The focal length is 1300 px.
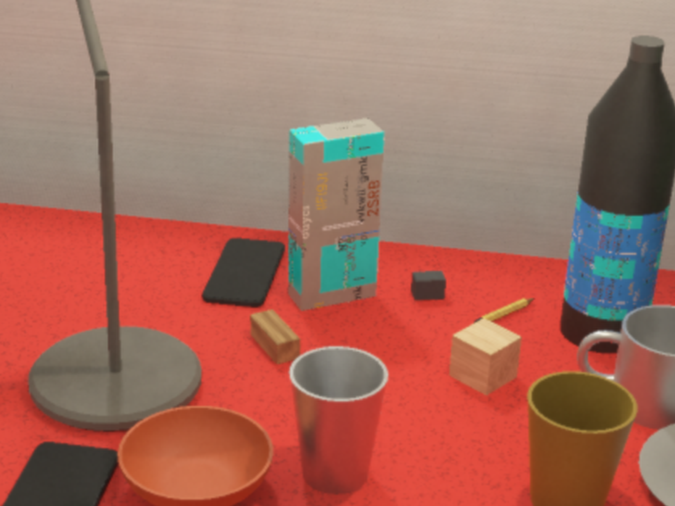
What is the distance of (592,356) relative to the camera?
1.314 metres

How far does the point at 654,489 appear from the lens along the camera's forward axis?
1105mm

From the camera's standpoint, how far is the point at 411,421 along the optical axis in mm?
1207

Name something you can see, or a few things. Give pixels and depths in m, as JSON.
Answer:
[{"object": "bowl", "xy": [195, 458], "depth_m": 1.140}, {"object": "bottle", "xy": [622, 199], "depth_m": 1.240}, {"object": "block", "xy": [485, 356], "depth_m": 1.231}]

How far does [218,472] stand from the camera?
1.123 m

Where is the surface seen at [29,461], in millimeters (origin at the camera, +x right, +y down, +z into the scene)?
(-269, 182, 1122)

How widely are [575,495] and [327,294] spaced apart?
406 mm

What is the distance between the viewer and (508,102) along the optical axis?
1.626 metres

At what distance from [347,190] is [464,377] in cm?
22.7

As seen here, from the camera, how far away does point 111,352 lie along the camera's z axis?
121.4cm

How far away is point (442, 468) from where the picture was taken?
1146 mm

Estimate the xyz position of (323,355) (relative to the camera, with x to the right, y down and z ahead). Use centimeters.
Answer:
(-1.3, 8.8, 111.8)

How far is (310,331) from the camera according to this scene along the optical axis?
1.342 metres
